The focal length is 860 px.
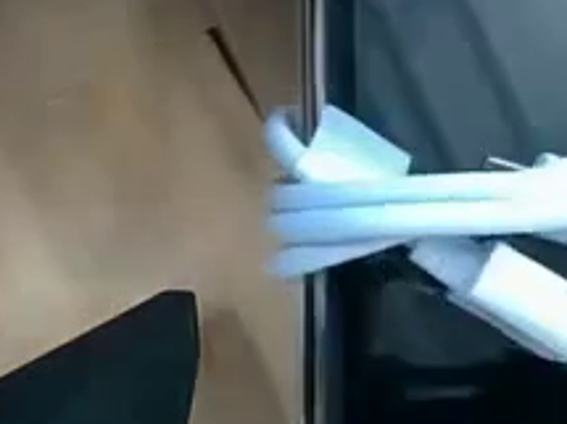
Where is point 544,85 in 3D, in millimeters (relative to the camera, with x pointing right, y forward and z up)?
(32, 99, 15)

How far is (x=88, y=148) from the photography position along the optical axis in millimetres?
114

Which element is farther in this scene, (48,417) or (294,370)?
(294,370)

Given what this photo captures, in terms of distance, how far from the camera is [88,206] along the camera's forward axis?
11.3cm

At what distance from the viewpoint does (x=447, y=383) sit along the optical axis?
0.101 metres

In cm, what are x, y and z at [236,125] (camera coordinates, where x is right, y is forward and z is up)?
(-0.6, 11.5, 1.2)

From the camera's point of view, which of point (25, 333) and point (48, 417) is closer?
point (48, 417)

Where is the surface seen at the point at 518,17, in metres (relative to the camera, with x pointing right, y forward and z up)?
(0.029, 0.101, 0.024)

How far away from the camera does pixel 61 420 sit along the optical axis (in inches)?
2.92

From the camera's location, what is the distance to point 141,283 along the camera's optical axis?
0.369 feet

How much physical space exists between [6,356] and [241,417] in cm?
3.0

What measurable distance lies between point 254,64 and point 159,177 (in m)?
0.020

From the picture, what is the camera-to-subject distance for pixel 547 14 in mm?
100

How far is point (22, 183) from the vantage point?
114 mm

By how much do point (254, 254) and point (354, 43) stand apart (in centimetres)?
3.0

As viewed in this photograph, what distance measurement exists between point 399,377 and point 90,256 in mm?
42

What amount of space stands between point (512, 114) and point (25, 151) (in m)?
0.062

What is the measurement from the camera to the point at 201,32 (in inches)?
4.56

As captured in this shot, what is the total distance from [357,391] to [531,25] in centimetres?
4.9

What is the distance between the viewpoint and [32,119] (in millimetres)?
114
